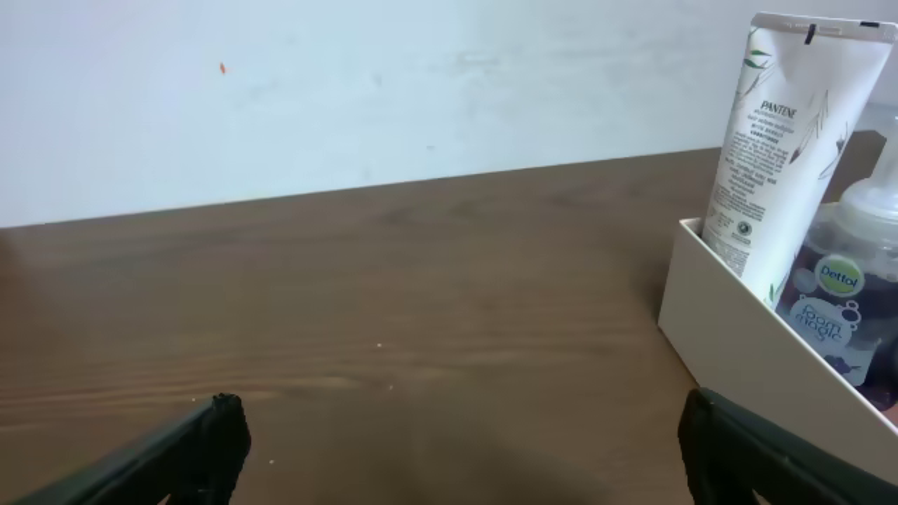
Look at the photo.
How far is the Pantene tube at (815,56) beyond where the jaws currently end, along the gripper axis? [inches] Round it. Return JSON. -> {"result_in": 6}
up/down in my cam frame to face the Pantene tube at (815,56)
Return JSON. -> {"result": "up"}
What is the lateral distance, with direction, from the gripper tips to the Pantene tube at (815,56)? [inches] Round it. Return JSON. Use signs: + is right. -> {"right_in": 6}
